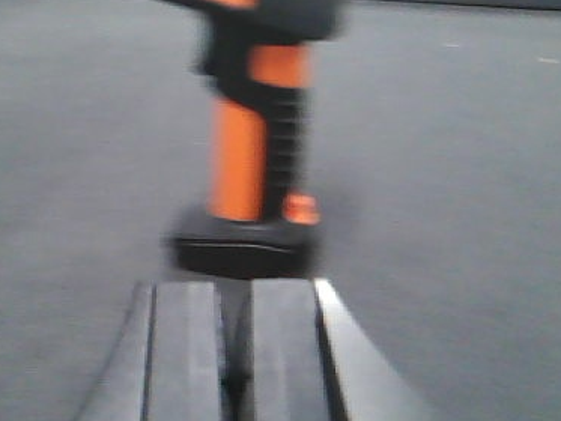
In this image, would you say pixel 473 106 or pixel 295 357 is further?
pixel 473 106

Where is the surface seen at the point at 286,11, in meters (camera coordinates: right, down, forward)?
(0.003, -0.082, 0.303)

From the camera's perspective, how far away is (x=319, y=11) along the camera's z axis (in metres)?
0.305

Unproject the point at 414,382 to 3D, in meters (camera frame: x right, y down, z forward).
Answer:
(0.055, 0.071, 0.327)

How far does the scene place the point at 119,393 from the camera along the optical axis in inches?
3.62

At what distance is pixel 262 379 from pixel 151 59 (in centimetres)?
63.2

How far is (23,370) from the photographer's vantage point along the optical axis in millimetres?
323

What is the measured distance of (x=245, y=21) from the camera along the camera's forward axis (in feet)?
1.021

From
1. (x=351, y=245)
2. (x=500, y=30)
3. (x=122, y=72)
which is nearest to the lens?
(x=351, y=245)

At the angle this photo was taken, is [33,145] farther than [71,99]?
No

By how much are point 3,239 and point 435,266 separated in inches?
9.24

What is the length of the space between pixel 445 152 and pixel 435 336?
20.3 cm

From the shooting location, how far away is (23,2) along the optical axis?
2.852 feet

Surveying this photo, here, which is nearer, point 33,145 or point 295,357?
point 295,357

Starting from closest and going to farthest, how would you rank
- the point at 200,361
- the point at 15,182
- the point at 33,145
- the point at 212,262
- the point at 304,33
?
the point at 200,361 → the point at 304,33 → the point at 212,262 → the point at 15,182 → the point at 33,145

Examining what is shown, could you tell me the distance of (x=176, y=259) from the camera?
1.258ft

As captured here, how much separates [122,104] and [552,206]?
0.325 meters

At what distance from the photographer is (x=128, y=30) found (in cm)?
77.2

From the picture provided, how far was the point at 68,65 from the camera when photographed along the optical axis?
67.2cm

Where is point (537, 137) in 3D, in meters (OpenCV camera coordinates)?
(0.185, -0.054, 0.556)

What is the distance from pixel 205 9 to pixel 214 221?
0.385ft

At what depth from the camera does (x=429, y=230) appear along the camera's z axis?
436 mm

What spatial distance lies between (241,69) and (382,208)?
6.34 inches
